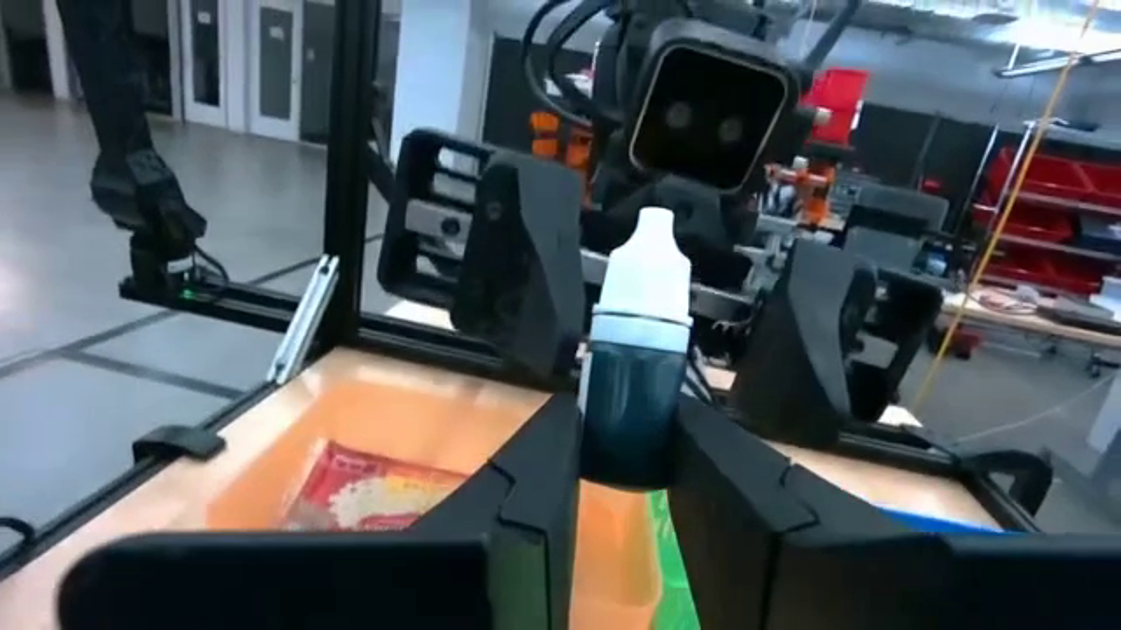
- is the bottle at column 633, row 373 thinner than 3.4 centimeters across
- yes
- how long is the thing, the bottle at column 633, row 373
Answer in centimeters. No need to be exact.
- It's about 5 centimeters long.
